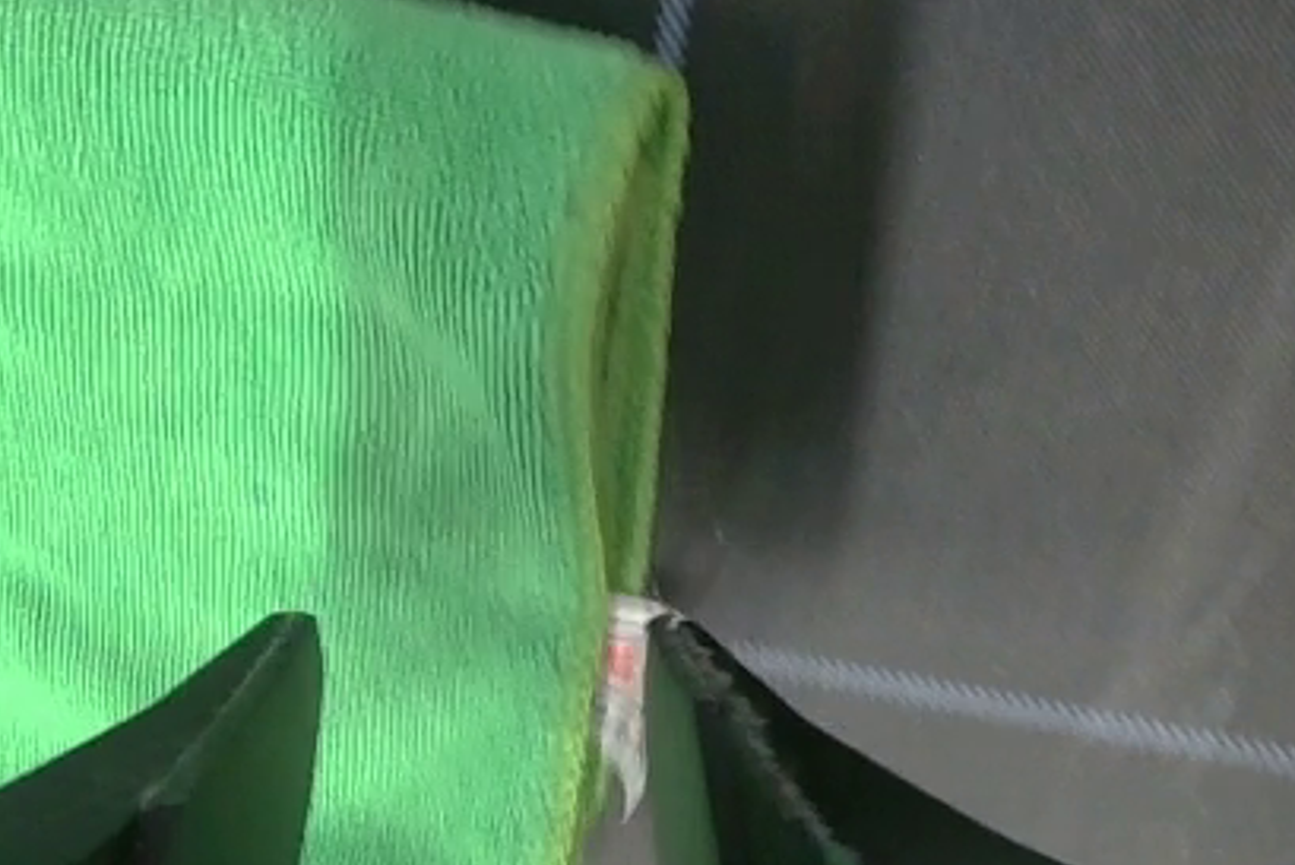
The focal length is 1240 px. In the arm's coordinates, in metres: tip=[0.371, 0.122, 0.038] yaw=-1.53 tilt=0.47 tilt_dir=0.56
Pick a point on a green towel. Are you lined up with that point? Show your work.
Green towel: at (4, 312)
Where the gripper would land: (481, 630)
Offset right in the image ≈ -0.061 m
Offset up in the image ≈ 0.035 m
Image right, in the arm's axes = (cos(yaw), sin(yaw)) = (cos(-1.53), sin(-1.53)) = (0.041, -0.999)
Image up, in the arm's axes = (-sin(yaw), cos(yaw)) = (0.999, 0.041)
Move = offset right × image right + offset up × image up = -0.061 × (0.041, -0.999) + 0.035 × (0.999, 0.041) = (0.032, 0.062) m
New position = tip + move = (0.371, 0.122) + (0.032, 0.062) = (0.403, 0.184) m
Length of the move = √(0.032² + 0.062²) = 0.070 m
Lined up (within 0.02 m)? 0.070 ≥ 0.02, so no
